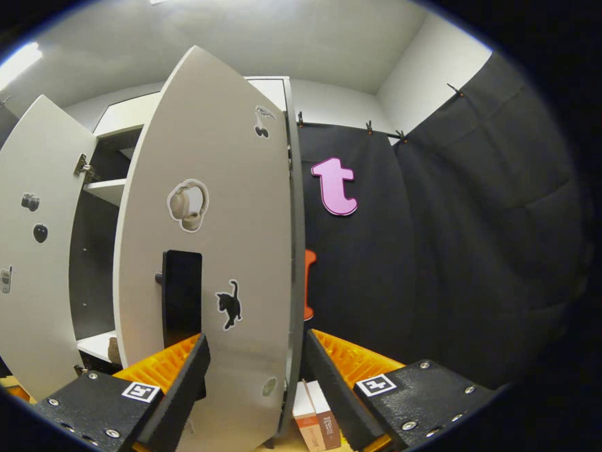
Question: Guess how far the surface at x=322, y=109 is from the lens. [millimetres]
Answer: 1495

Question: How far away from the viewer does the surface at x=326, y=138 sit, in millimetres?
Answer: 1011

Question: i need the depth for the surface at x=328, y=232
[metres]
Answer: 0.868

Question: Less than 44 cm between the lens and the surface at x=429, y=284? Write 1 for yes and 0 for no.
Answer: 0

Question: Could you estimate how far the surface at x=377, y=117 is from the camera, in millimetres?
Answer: 1526

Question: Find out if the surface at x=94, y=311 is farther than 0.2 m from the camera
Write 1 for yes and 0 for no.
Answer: 1

